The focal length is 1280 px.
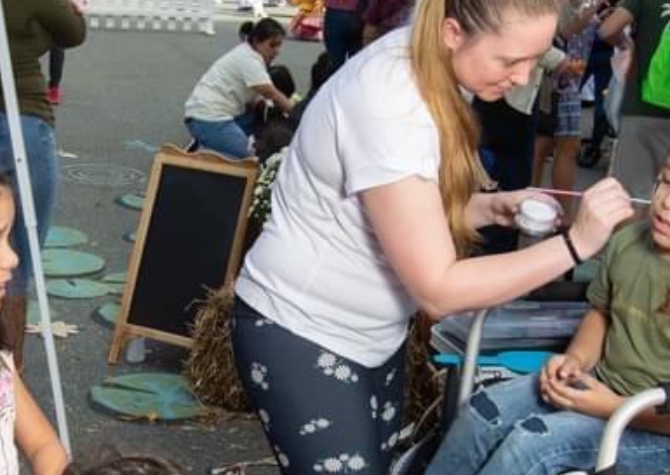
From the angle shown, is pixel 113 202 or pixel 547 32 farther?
pixel 113 202

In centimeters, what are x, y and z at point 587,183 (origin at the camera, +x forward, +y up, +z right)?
(1084, 42, 201)

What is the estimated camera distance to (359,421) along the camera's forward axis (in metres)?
2.76

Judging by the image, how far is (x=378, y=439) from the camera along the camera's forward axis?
2.82 m

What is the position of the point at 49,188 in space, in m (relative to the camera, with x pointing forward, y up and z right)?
(5.45, 0.21, -1.22)

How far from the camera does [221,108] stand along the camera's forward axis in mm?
8070

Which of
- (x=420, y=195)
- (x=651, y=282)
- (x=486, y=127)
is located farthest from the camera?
(x=486, y=127)

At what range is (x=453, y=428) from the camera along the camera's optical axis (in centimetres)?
318

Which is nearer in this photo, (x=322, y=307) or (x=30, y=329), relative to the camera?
(x=322, y=307)

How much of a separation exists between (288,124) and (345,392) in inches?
204

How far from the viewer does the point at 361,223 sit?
265 centimetres

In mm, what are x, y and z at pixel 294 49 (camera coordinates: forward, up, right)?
(18460, 2643, -589)

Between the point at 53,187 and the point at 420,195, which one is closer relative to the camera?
the point at 420,195

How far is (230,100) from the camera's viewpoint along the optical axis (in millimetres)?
8074

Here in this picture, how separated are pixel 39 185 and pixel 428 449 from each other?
254cm

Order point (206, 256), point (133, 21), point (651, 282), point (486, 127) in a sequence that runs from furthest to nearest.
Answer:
point (133, 21), point (486, 127), point (206, 256), point (651, 282)

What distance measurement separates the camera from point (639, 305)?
312cm

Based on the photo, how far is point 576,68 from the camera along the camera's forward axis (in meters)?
9.63

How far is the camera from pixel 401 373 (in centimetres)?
292

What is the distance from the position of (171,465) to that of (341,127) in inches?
36.0

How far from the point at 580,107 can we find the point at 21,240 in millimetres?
5554

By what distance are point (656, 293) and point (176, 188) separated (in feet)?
9.33

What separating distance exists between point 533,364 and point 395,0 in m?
6.97
